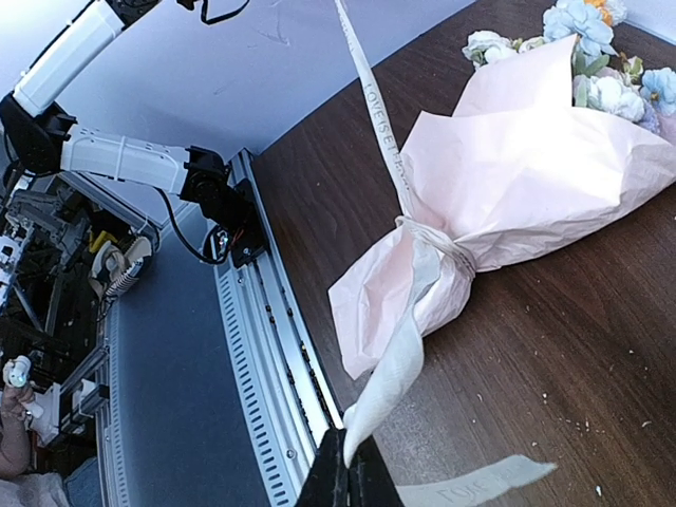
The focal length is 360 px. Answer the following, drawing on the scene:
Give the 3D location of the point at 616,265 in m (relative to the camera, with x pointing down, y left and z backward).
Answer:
(0.014, -0.266, -0.279)

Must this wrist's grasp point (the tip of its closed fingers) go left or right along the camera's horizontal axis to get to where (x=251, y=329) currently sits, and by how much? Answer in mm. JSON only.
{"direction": "left", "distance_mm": 129}

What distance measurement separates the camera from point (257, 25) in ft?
1.896

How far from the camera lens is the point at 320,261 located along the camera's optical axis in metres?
0.478

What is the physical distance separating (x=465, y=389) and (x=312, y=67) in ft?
2.143

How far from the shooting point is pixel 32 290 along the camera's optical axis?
109.63 inches

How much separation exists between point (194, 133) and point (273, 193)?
9.87 inches

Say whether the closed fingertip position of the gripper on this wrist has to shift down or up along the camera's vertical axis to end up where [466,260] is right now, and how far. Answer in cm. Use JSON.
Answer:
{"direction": "up", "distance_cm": 4.6}

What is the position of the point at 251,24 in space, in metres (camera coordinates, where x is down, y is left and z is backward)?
(-0.430, 0.173, -0.572)

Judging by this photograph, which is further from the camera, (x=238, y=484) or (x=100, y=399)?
(x=100, y=399)

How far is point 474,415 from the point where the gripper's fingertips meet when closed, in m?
0.252

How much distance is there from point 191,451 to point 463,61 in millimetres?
748

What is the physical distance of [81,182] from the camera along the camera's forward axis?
60.4 centimetres

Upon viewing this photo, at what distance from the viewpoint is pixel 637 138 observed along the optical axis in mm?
209

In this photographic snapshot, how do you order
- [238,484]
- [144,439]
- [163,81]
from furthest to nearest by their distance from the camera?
[163,81] > [144,439] > [238,484]

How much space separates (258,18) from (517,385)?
706mm

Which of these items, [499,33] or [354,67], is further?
[354,67]

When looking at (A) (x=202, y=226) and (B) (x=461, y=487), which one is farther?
(A) (x=202, y=226)

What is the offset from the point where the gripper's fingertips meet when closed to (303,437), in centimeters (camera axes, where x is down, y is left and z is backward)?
(15.4, 4.6, -27.2)

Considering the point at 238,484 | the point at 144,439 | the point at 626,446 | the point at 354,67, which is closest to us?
the point at 626,446

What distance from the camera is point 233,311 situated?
0.516 m

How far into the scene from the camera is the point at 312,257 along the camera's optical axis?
1.608ft

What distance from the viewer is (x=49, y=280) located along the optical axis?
10.199ft

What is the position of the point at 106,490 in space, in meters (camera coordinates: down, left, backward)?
(0.466, 0.463, -0.482)

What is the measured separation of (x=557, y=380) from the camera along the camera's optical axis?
26.7 cm

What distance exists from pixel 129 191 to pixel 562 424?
2.790ft

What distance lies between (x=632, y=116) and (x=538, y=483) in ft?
1.070
